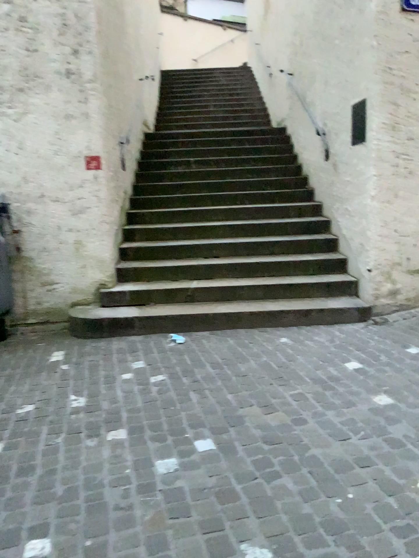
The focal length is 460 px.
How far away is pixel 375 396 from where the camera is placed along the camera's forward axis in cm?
274

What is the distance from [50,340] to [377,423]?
9.18ft

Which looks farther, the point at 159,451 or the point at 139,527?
the point at 159,451

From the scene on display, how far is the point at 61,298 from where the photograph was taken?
444cm

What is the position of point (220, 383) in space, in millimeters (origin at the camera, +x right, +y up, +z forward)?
(78, -728, 3031)

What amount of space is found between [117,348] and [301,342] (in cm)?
147

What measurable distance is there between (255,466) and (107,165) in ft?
10.8

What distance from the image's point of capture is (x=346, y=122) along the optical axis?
452cm

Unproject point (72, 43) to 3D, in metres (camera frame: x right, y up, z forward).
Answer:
(-1.26, 2.11, 4.24)

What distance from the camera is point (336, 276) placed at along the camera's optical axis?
4.54m

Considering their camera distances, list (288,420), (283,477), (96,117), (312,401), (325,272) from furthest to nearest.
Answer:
1. (325,272)
2. (96,117)
3. (312,401)
4. (288,420)
5. (283,477)

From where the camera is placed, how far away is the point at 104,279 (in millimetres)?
4449

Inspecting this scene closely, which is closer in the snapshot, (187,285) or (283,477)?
(283,477)

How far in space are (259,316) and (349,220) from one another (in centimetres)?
145

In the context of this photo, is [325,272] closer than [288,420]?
No

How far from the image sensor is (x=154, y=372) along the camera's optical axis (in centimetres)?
325

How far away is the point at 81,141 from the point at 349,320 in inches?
116

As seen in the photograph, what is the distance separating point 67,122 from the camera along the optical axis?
4309 mm

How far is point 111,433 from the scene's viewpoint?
251 cm

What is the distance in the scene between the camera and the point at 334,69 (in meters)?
4.69

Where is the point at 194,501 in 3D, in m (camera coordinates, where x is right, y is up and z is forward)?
(-0.06, -0.98, 1.97)

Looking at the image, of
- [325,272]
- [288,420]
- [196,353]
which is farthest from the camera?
[325,272]

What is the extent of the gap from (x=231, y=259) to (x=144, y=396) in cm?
222
